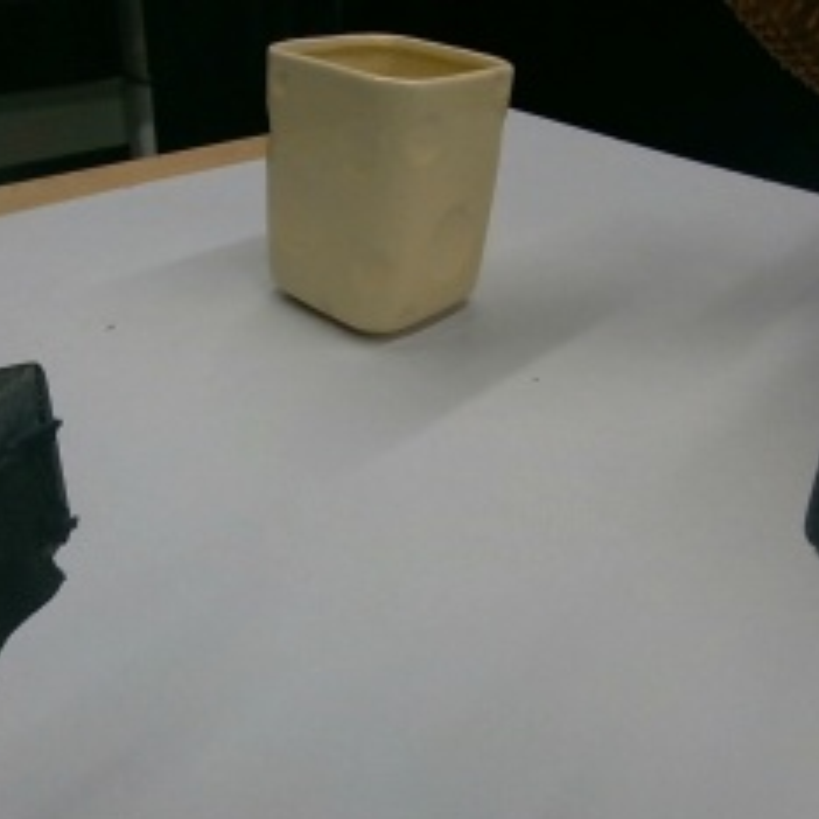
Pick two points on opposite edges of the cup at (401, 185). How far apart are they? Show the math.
Real size ≈ 9.9 cm
Opposite edges: (267, 185), (495, 185)
Size in pixels = 495 − 267 = 228 px
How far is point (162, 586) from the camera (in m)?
0.216
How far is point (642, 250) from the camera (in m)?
0.458
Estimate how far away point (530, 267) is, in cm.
42.3
